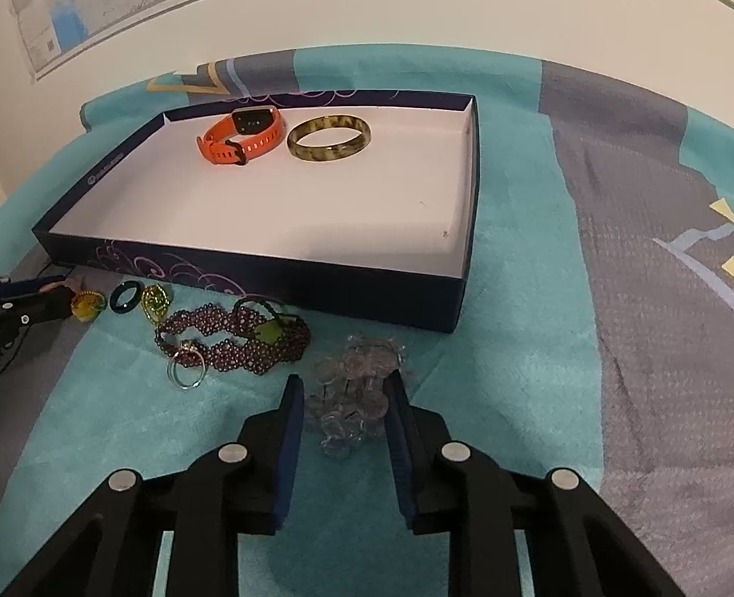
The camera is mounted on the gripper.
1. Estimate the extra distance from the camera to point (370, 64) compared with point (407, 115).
2.4 inches farther.
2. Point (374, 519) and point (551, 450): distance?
The distance is about 2.6 inches.
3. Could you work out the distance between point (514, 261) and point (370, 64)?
Roughly 10.6 inches in a straight line.
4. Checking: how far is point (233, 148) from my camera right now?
Maybe 9.3 inches.
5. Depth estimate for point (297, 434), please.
Close to 3.7 inches.
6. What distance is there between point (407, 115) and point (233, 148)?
About 5.2 inches, straight-line.
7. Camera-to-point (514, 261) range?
Looks like 6.6 inches.
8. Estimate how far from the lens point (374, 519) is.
4.1 inches from the camera.
